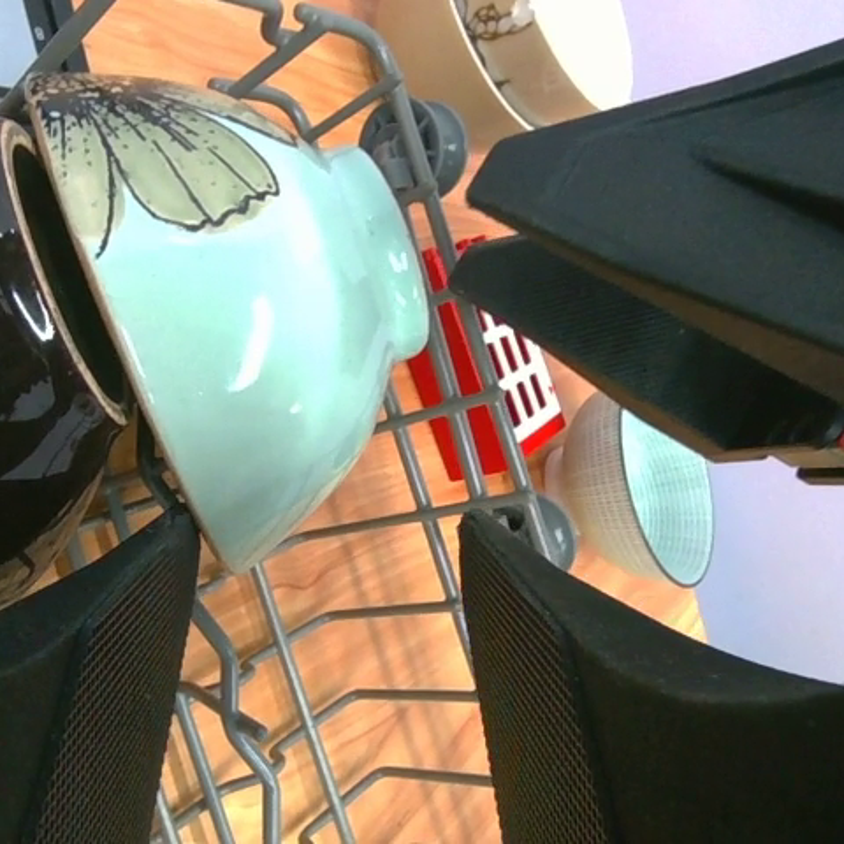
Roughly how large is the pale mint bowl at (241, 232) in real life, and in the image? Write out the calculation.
Actual span ≈ 8.3 cm
Edges: (173, 84), (342, 477)
Span in pixels = sqrt((342 - 173)^2 + (477 - 84)^2) = 428 px
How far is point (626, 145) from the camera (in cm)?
12.1
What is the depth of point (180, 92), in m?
0.15
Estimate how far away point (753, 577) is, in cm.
54.9
